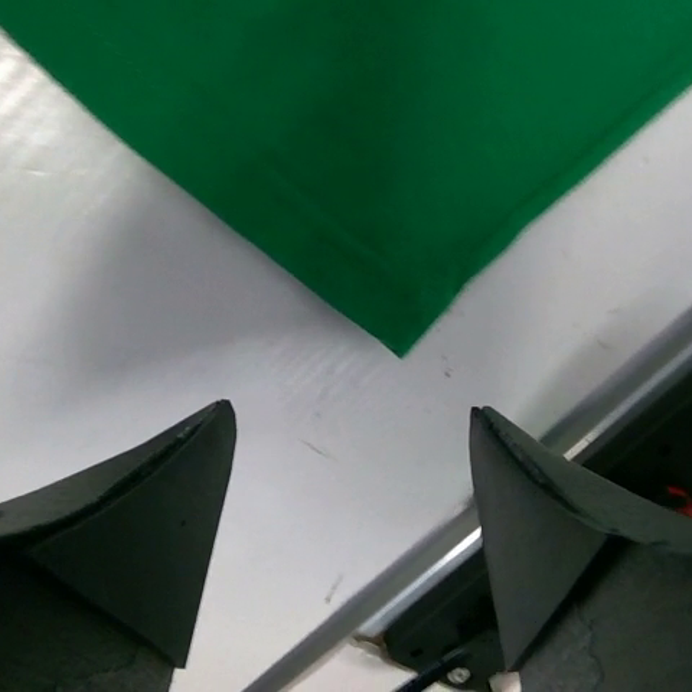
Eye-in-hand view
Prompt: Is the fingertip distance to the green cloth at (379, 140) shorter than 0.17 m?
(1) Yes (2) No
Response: (1) Yes

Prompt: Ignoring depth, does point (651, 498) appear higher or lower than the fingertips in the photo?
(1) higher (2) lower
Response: (2) lower

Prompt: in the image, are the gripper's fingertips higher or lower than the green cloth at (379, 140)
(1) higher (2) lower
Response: (2) lower

